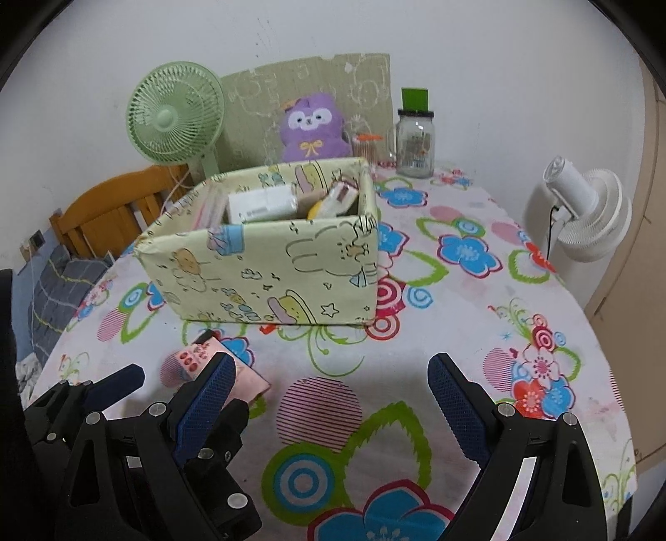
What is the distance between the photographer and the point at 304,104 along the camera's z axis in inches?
18.16

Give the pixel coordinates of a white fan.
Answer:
[582, 212]

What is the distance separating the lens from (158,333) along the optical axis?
226 millimetres

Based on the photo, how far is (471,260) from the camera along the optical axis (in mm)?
260

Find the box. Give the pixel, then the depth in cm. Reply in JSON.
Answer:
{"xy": [266, 270], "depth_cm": 17.4}

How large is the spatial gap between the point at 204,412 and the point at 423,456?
0.130 m

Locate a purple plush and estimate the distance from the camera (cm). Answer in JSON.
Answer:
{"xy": [312, 129], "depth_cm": 44.5}

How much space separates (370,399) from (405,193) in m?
0.356

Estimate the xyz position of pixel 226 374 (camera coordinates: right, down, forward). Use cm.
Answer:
(-4.6, 3.9, 10.2)

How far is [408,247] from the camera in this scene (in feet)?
0.943

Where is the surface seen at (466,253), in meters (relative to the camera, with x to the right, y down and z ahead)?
(0.159, -0.037, 0.270)

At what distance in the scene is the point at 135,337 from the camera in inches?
8.82

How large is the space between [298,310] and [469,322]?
5.76 inches

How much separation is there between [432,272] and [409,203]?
174mm

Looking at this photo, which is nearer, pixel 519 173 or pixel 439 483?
pixel 439 483

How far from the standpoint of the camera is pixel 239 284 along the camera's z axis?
0.184m

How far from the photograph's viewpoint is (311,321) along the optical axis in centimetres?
20.7

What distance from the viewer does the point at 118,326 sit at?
238 millimetres

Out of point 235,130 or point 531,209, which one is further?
point 531,209

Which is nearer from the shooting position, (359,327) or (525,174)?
(359,327)

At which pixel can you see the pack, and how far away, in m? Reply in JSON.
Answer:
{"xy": [195, 357], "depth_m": 0.191}
